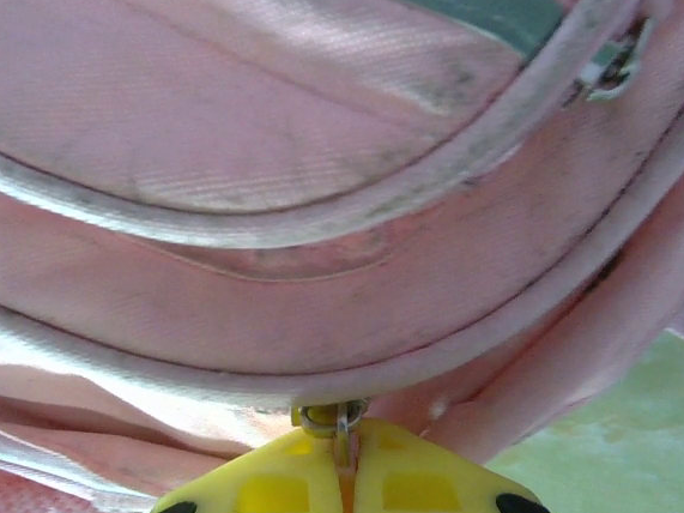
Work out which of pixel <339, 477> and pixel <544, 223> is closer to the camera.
pixel <339, 477>
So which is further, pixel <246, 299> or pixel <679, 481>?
pixel <679, 481>
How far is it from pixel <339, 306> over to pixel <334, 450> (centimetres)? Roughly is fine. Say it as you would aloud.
three centimetres
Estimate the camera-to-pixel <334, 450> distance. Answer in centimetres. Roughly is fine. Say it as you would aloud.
eight centimetres
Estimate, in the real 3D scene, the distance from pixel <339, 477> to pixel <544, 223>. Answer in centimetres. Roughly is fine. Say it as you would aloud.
six centimetres
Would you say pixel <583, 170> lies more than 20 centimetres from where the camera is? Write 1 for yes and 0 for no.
0
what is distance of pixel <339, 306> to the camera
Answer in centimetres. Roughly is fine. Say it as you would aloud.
nine centimetres
